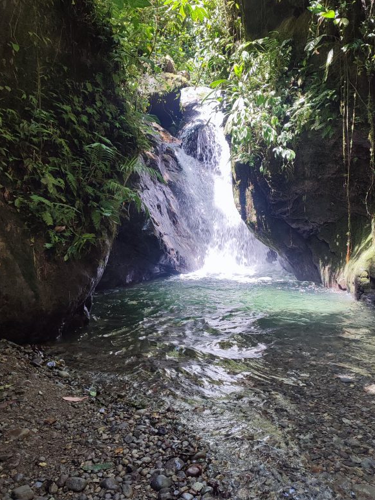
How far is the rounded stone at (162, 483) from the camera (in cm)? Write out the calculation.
Edges: (150, 482), (172, 482)
Actual span ~ 13.4 cm
Apparent span = 172 - 150 = 22 px
Focal length ~ 330 px
Depth = focal length * actual span / apparent span = 330 * 13.4 / 22 = 201.0 cm
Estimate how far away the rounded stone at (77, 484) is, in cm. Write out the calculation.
Edges: (65, 484), (87, 484)
Actual span ~ 13.1 cm
Apparent span = 87 - 65 = 22 px
Depth = focal length * actual span / apparent span = 330 * 13.1 / 22 = 196.5 cm
